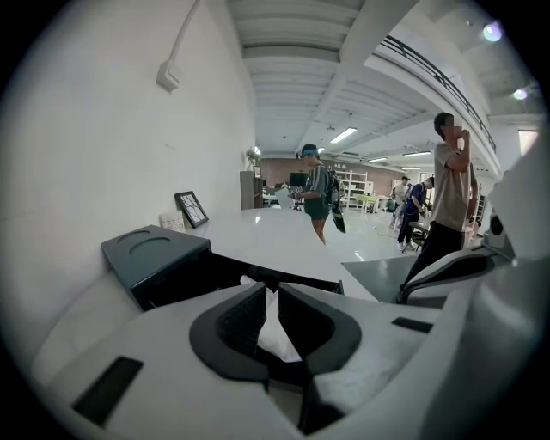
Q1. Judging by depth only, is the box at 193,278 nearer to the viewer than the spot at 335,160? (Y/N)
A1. Y.

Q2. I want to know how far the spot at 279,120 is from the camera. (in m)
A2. 2.83

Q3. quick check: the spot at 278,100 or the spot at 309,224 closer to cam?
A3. spot at 309,224

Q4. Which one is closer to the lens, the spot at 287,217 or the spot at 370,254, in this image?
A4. spot at 287,217

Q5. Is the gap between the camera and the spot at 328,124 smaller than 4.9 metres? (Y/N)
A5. Y.

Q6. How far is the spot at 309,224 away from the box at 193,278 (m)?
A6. 0.49

